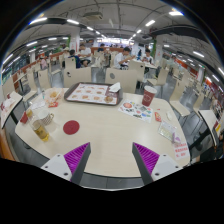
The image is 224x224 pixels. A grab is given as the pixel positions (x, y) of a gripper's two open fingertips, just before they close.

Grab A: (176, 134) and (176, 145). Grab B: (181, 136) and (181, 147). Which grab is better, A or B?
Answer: A

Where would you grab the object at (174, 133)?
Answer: [[171, 140], [181, 143]]

